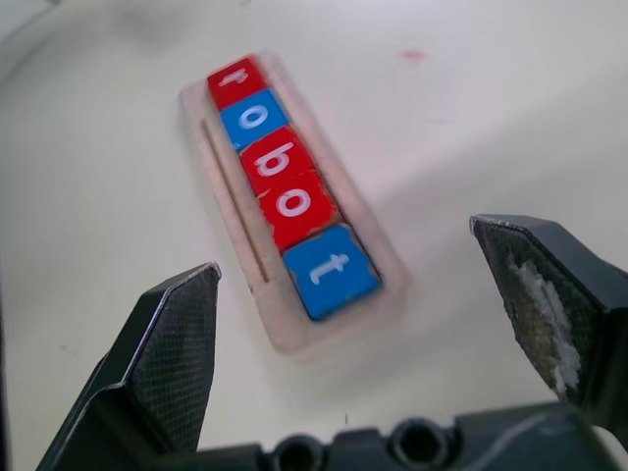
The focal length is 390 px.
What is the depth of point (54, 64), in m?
0.247
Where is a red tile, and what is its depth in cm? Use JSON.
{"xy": [278, 157], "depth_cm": 18.1}
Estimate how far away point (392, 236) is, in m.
0.165
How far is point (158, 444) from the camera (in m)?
0.065
